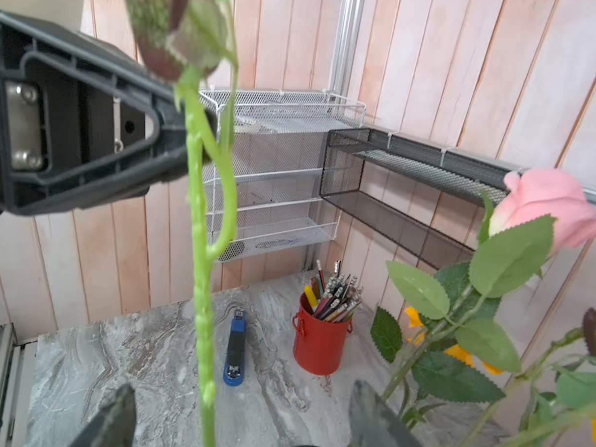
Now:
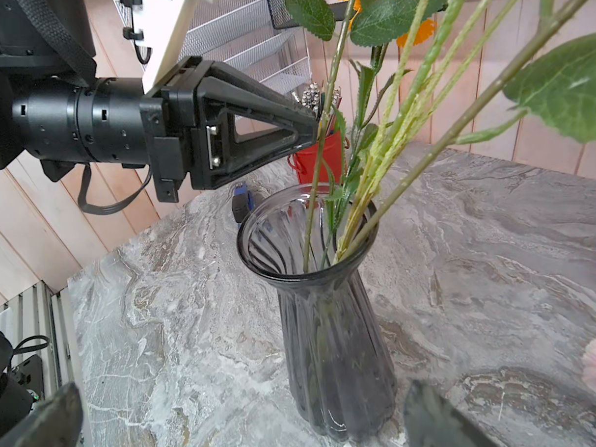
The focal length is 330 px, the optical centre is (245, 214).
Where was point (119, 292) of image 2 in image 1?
[87, 382]
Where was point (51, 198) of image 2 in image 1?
[59, 252]
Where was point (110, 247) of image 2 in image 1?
[93, 316]
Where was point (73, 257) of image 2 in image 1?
[53, 312]
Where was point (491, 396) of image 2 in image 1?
out of view
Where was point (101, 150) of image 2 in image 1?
moved
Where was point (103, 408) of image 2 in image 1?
out of view
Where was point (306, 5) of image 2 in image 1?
[388, 332]
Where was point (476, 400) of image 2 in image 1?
out of view
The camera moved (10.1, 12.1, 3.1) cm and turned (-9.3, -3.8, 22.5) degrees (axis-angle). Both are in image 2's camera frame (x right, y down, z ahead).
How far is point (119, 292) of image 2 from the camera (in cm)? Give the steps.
Same point in image 1: (87, 382)
Lens distortion: small, but non-square pixels can throw off triangulation
Estimated depth ≈ 59.6 cm
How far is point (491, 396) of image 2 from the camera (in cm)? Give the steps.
Same point in image 1: out of view, so can't triangulate
Estimated depth ≈ 30.4 cm
